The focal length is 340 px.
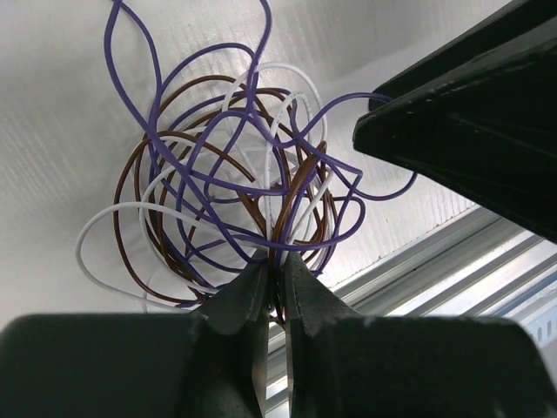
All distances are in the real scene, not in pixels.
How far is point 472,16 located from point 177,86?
15.6 cm

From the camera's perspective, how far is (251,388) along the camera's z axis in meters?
0.060

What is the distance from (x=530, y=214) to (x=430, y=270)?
0.124m

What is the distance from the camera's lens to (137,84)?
0.451ft

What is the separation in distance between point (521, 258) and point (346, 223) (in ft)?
0.512

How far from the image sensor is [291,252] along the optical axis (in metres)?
0.130

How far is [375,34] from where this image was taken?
0.159 m

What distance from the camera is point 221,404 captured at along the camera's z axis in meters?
0.049

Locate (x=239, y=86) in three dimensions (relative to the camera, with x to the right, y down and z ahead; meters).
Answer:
(-0.012, -0.057, 0.147)

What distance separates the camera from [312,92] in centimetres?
16.0

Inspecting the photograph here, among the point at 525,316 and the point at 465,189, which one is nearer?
the point at 465,189

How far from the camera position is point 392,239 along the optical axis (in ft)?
0.657

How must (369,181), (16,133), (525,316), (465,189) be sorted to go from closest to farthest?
(465,189)
(16,133)
(369,181)
(525,316)

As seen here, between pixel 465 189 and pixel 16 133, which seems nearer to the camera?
pixel 465 189

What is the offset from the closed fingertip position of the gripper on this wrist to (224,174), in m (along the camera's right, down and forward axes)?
(-0.019, -0.037, 0.009)

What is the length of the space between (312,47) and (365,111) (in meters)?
0.041

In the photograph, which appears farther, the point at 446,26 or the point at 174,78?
the point at 446,26

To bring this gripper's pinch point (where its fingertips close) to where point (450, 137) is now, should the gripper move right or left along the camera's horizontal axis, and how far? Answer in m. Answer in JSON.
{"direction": "right", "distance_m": 0.056}

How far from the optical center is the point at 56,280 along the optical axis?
151 millimetres

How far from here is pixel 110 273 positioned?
0.157 metres

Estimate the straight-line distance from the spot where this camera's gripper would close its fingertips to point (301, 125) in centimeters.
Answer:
6.7

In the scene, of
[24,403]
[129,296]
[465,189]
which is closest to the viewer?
[24,403]

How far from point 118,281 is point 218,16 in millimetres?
125

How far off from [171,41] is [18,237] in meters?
0.102

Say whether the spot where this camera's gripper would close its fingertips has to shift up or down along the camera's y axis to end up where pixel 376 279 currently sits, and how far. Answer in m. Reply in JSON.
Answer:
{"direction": "down", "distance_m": 0.021}

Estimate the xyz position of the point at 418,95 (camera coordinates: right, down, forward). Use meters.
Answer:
(0.046, -0.038, 0.102)

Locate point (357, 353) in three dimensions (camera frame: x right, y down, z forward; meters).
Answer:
(0.008, 0.012, 0.029)
